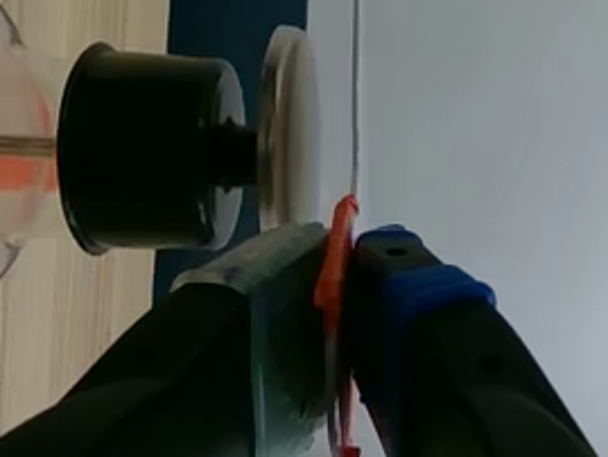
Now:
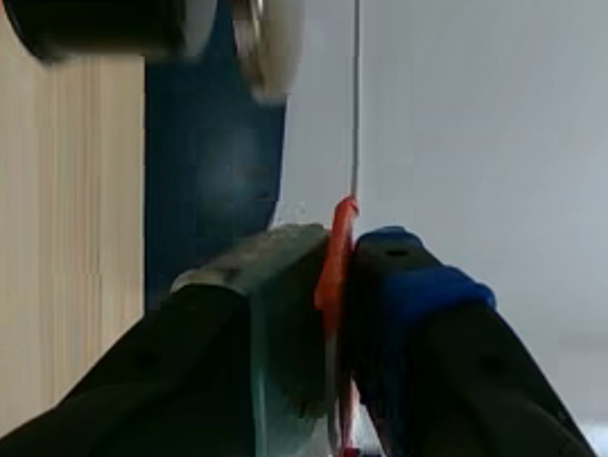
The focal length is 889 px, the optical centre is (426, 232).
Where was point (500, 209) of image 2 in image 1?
hidden
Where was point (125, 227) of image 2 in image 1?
hidden
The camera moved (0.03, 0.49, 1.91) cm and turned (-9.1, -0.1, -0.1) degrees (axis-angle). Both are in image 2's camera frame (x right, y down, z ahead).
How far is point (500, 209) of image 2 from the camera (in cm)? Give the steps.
Same point in image 1: hidden, so can't triangulate
Estimated depth ≈ 190.9 cm
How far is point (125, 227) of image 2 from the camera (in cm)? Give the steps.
Same point in image 1: hidden, so can't triangulate
Estimated depth ≈ 52.2 cm
